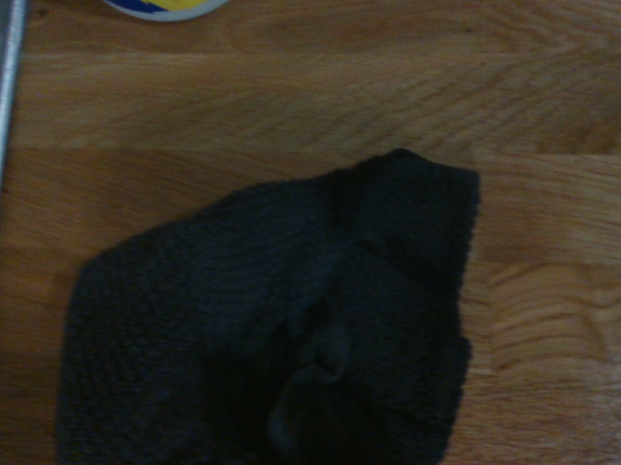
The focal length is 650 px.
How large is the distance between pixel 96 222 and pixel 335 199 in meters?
0.123

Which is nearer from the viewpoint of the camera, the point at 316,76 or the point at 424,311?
the point at 424,311

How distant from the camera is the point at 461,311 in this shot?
28.7cm

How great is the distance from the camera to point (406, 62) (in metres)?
0.312

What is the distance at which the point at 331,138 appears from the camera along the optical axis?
0.309m

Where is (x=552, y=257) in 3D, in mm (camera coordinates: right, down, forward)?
(106, 11, 287)

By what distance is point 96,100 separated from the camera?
1.072ft

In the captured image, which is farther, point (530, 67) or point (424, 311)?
point (530, 67)

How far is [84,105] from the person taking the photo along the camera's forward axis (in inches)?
12.88

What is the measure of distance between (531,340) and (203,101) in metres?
0.188

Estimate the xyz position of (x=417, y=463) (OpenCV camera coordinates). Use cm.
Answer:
(3.9, 8.3, 23.7)

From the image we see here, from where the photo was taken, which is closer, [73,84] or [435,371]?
[435,371]

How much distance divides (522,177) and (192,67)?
6.55 inches

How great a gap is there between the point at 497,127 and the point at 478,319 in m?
0.089

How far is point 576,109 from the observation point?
0.298 meters

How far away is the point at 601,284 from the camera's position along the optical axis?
0.926ft

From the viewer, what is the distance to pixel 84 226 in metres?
0.316

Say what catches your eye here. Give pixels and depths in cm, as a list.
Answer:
- dark ribbed cloth [245,297]: 24.5 cm
